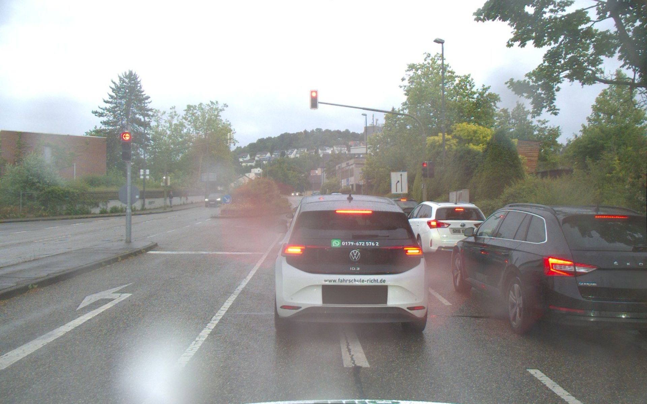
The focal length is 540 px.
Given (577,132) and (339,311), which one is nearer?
(339,311)

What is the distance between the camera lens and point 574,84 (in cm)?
1508

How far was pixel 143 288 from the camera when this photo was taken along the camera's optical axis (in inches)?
359

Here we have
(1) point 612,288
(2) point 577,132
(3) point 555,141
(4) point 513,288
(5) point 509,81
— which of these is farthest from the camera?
(3) point 555,141

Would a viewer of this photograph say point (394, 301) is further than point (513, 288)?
No

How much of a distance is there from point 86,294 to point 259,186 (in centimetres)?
3312

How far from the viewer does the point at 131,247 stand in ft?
48.9

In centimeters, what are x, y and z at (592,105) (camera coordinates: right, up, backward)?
(2345, 787, -4835)

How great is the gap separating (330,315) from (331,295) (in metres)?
0.21

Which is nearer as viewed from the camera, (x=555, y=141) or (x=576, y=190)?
(x=576, y=190)

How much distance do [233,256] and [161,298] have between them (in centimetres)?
580

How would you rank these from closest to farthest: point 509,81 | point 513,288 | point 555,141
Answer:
point 513,288 → point 509,81 → point 555,141

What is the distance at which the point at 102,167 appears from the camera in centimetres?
7843

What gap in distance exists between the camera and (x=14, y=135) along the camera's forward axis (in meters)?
72.3

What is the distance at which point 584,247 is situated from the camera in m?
5.60

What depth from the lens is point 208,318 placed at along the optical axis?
6937mm

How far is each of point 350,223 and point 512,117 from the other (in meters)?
76.7

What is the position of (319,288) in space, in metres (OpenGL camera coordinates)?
(-0.10, -0.90, -5.74)

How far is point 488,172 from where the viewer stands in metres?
26.1

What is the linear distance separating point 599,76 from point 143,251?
43.7 feet

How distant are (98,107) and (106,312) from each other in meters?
77.4

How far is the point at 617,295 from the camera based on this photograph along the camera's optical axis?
5.45m

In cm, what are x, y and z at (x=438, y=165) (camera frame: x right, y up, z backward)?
(667, 195, -3302)
